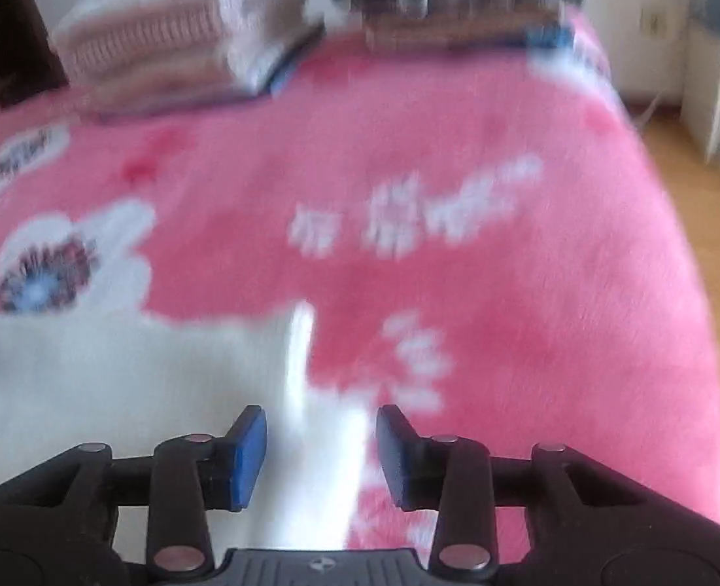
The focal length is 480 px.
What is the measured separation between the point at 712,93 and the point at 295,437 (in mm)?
1432

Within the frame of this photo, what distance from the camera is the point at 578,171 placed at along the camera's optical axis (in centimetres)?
30.6

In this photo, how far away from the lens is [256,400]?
197 millimetres

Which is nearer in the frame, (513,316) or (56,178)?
(513,316)

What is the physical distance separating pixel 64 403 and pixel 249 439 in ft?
0.588

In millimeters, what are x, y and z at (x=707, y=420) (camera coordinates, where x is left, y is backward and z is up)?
(-165, -181, -58)

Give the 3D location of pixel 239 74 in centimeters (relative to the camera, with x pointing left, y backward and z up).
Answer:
(13.4, -50.8, 25.0)

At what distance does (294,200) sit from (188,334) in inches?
5.59

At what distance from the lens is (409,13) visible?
1.524 ft

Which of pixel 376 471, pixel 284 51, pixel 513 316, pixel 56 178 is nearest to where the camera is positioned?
pixel 376 471

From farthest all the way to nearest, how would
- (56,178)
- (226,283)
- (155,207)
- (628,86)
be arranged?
(628,86), (56,178), (155,207), (226,283)

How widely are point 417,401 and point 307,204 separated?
0.580ft

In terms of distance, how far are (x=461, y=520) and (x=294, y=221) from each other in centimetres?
27.5

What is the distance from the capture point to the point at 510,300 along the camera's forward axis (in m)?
0.240

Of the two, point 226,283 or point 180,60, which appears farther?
point 180,60

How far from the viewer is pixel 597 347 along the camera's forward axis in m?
0.210

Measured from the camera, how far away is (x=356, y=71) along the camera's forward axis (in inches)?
20.07

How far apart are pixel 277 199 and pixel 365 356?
0.544 feet

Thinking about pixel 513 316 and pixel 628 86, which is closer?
pixel 513 316

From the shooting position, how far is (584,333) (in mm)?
217

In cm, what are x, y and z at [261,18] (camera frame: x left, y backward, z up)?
(11.3, -51.6, 33.2)

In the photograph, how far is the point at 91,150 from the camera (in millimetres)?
523

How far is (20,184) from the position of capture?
20.26 inches
